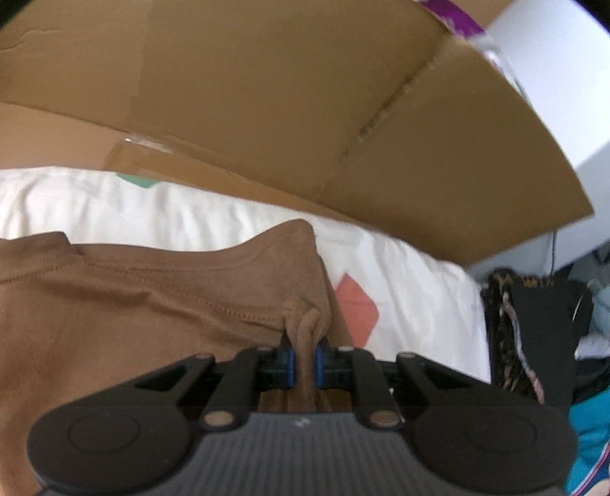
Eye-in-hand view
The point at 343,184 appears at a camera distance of 270 mm.
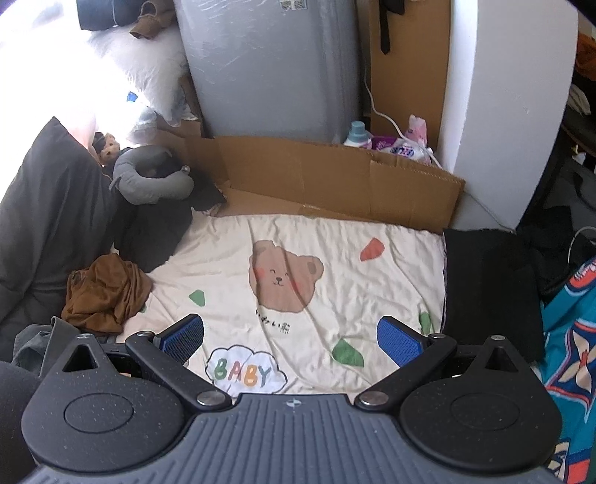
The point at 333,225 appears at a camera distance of 787 mm.
